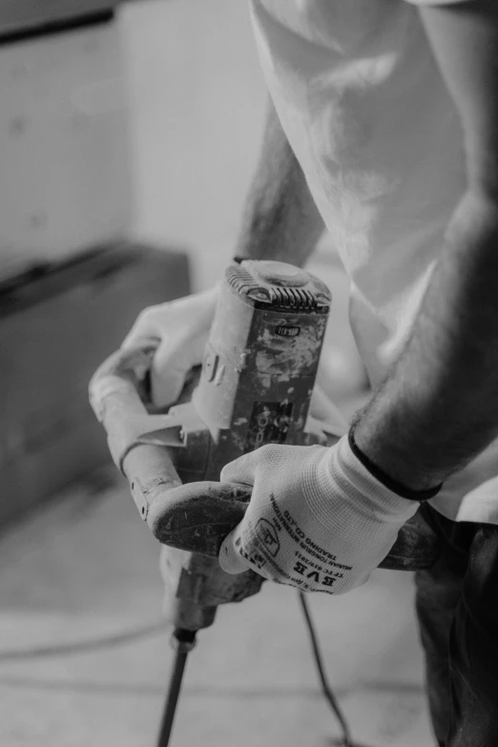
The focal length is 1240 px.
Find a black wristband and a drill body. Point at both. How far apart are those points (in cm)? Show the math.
Black wristband: pixel (386, 478), depth: about 94.9 cm
Drill body: pixel (244, 407), depth: about 110.8 cm
Gap in the image plane: about 12.0 cm
Depth gap = 110.8 - 94.9 = 15.9 cm
Straight-line distance = sqrt(gap in the image plane^2 + depth gap^2) = sqrt(12.0^2 + 15.9^2) = 19.9 cm
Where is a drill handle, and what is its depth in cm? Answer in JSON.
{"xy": [227, 510], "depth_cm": 101.0}
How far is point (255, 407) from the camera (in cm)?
111.1
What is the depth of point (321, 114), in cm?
101.1
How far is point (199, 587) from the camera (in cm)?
114.4
